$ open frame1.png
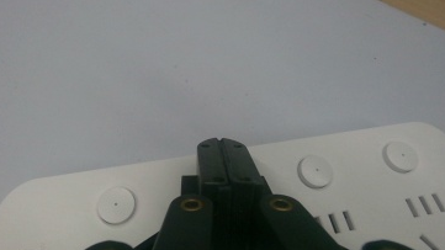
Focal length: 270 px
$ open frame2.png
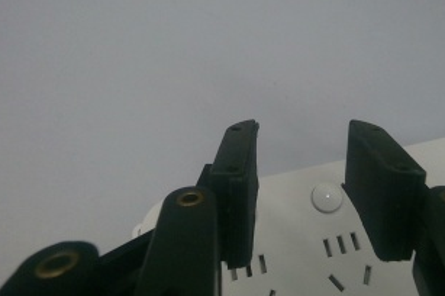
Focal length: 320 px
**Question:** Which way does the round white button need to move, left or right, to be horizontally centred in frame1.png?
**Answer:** right

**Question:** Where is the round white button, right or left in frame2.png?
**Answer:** right

